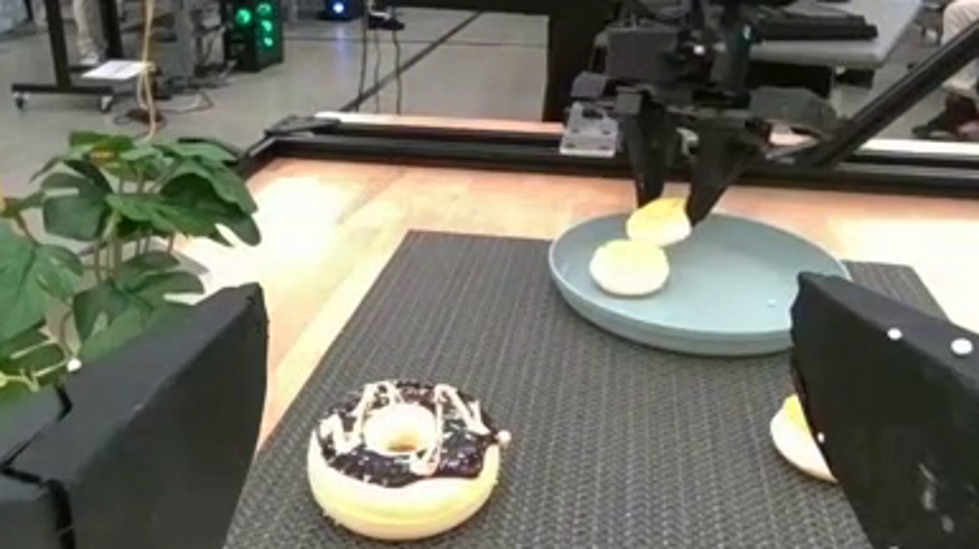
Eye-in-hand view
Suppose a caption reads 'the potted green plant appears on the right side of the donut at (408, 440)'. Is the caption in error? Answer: Yes.
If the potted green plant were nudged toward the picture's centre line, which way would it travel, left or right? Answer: Right.
